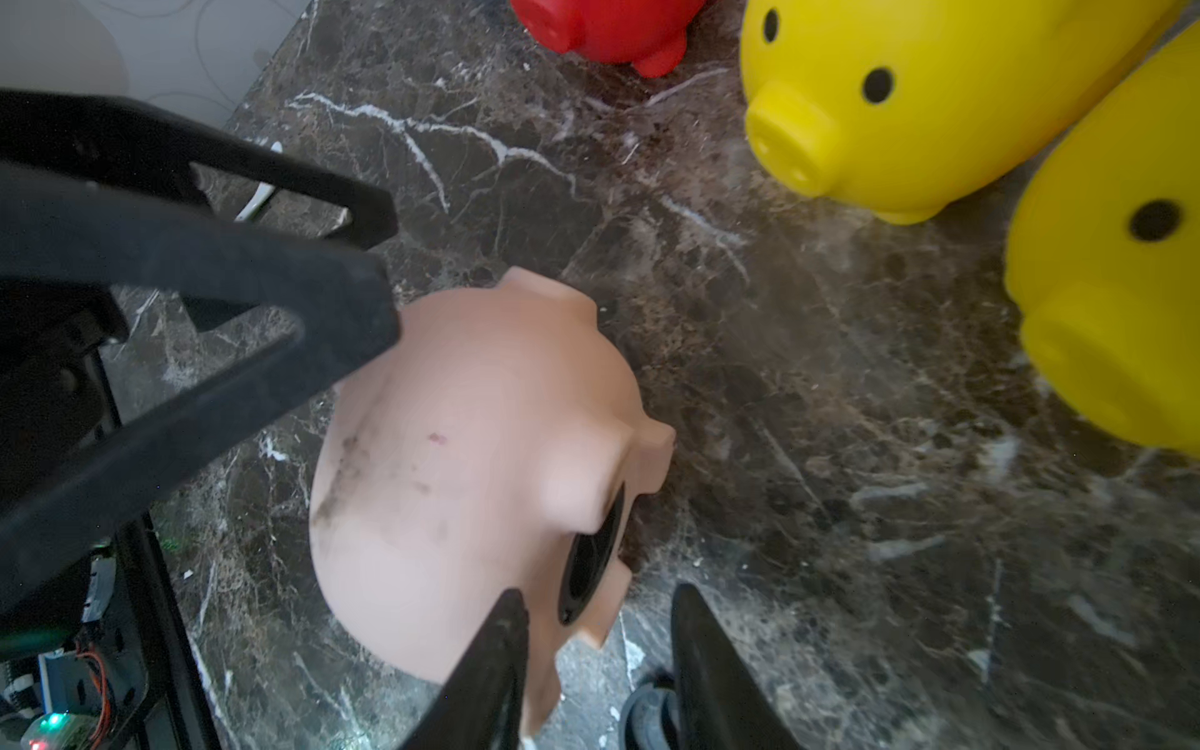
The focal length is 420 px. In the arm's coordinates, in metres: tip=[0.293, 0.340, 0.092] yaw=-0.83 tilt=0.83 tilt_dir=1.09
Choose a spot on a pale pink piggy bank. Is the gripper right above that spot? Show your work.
Pale pink piggy bank: pixel (494, 451)
Spot straight below the gripper: (670, 571)
Error right in the picture ≈ -0.020 m
Error up in the picture ≈ 0.033 m
Picture right, in the arm's axes = (cos(yaw), sin(yaw)) = (cos(-0.83), sin(-0.83)) = (0.675, -0.738)
Picture up, in the arm's axes = (-sin(yaw), cos(yaw)) = (0.738, 0.675)
Move = error right * picture right + error up * picture up = -0.020 * (0.675, -0.738) + 0.033 * (0.738, 0.675) = (0.011, 0.037) m
Goal = tip + move = (0.293, 0.340) + (0.011, 0.037) = (0.304, 0.377) m
Distance to move = sqrt(0.011^2 + 0.037^2) = 0.039 m
Lined up (within 0.02 m)? 0.039 >= 0.02, so no
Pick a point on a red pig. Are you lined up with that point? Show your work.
Red pig: pixel (614, 32)
Spot straight below the gripper: (670, 571)
Error right in the picture ≈ -0.006 m
Error up in the picture ≈ 0.211 m
Picture right, in the arm's axes = (cos(yaw), sin(yaw)) = (cos(-0.83), sin(-0.83)) = (0.675, -0.738)
Picture up, in the arm's axes = (-sin(yaw), cos(yaw)) = (0.738, 0.675)
Move = error right * picture right + error up * picture up = -0.006 * (0.675, -0.738) + 0.211 * (0.738, 0.675) = (0.152, 0.147) m
Goal = tip + move = (0.293, 0.340) + (0.152, 0.147) = (0.445, 0.487) m
Distance to move = sqrt(0.152^2 + 0.147^2) = 0.211 m
Lined up (within 0.02 m)? 0.211 >= 0.02, so no
